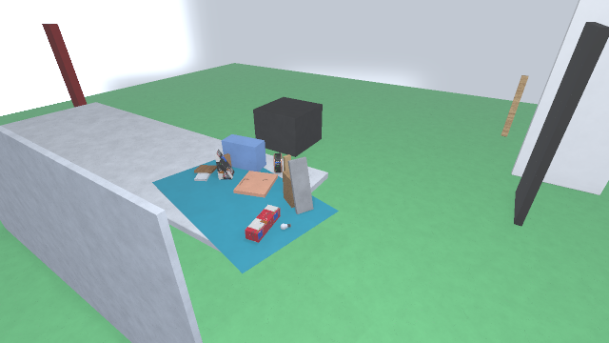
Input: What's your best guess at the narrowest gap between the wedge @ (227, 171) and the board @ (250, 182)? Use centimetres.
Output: 5.3 cm
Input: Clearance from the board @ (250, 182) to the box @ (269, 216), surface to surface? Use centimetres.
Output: 9.7 cm
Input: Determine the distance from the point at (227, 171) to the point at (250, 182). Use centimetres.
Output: 11.9 cm
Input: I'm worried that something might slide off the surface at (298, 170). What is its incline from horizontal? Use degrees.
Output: 73°
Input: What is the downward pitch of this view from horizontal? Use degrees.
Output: 30°
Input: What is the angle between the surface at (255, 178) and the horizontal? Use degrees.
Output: 0°
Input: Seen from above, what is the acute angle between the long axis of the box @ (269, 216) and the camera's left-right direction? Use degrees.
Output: 66°
